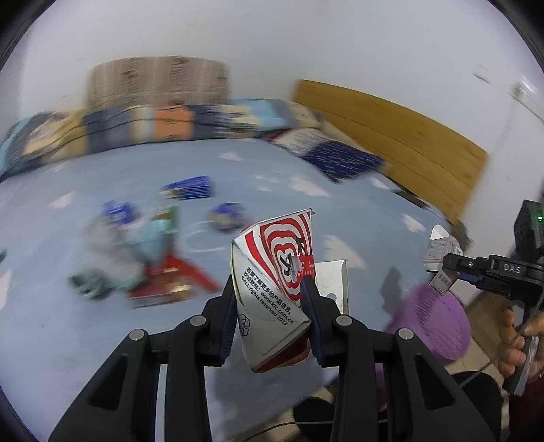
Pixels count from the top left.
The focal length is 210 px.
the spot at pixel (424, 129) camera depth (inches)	28
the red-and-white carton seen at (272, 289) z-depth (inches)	4
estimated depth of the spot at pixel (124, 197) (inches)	16
